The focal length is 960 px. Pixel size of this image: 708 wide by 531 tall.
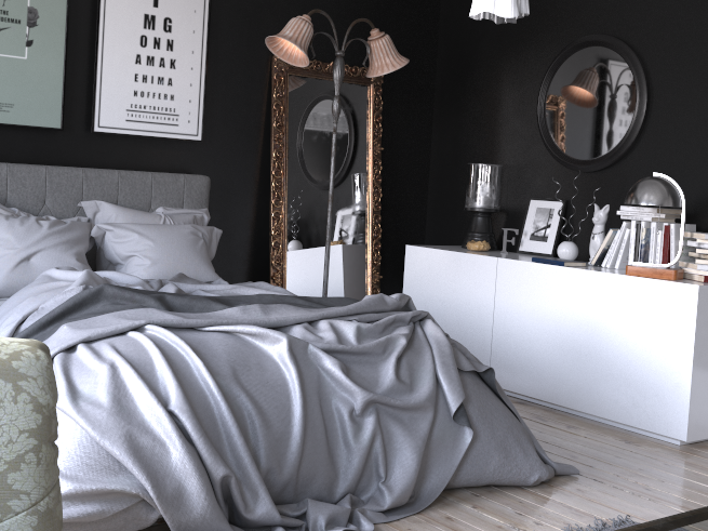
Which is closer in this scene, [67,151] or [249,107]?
[67,151]

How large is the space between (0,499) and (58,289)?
2.80 meters

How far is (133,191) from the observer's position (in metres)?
6.05

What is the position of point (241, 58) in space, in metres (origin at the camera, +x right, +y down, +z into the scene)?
(-0.78, -1.44, 6.61)

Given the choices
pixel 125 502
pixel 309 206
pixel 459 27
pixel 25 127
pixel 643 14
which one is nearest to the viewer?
pixel 125 502

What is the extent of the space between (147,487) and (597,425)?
318cm

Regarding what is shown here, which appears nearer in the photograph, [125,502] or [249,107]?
[125,502]

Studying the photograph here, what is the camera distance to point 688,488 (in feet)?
14.7

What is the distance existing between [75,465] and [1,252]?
7.25 feet

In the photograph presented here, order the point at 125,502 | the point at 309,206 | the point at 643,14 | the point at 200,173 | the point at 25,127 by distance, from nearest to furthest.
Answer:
the point at 125,502, the point at 25,127, the point at 643,14, the point at 200,173, the point at 309,206

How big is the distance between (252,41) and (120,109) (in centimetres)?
113

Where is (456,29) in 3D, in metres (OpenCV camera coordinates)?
(0.81, -1.86, 7.50)

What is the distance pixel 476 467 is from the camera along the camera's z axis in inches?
165

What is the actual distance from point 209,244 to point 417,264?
1637 mm

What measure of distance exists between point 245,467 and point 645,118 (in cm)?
386

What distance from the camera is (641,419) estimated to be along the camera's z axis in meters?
5.39

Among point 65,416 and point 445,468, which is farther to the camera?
point 445,468

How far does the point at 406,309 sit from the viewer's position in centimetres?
489

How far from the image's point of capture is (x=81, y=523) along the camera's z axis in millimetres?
3196

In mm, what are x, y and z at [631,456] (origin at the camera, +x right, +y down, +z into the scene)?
(1422, 978, 4971)

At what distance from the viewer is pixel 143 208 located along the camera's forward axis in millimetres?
6100

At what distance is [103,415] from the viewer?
3.31m

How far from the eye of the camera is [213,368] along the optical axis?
12.0 ft
